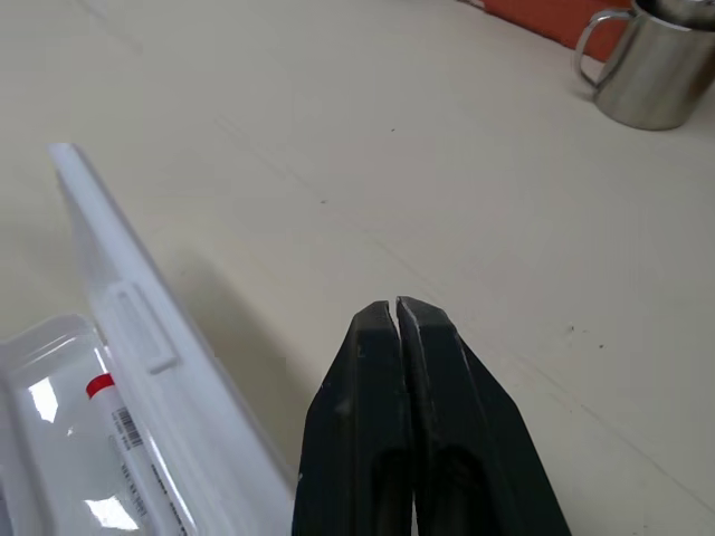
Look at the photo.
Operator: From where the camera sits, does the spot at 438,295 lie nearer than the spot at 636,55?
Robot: yes
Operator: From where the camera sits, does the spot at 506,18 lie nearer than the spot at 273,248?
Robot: no
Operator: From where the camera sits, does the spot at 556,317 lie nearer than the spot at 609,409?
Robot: no
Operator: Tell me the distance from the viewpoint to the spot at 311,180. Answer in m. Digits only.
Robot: 0.284
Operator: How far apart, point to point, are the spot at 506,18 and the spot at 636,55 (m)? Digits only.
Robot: 0.169
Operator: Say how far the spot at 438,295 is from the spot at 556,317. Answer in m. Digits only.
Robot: 0.061
